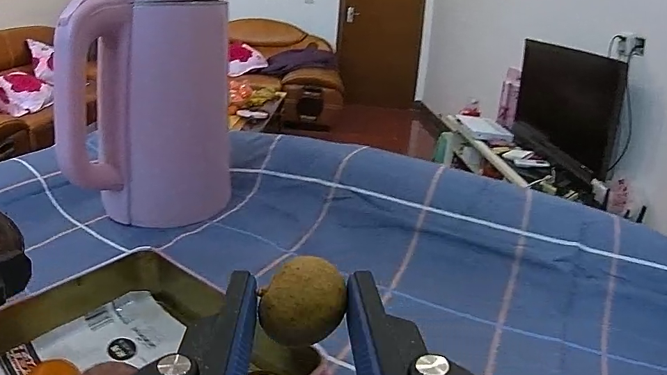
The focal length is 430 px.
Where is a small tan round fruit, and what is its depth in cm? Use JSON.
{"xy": [301, 307], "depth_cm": 10.9}
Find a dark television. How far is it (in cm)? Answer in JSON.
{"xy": [569, 104], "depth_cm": 147.5}
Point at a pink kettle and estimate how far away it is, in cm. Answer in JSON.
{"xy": [162, 169], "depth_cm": 36.7}
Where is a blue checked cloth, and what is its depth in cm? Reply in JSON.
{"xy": [457, 241], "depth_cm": 33.6}
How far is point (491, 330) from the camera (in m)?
0.268
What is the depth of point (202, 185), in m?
0.394
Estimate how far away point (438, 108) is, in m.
3.732
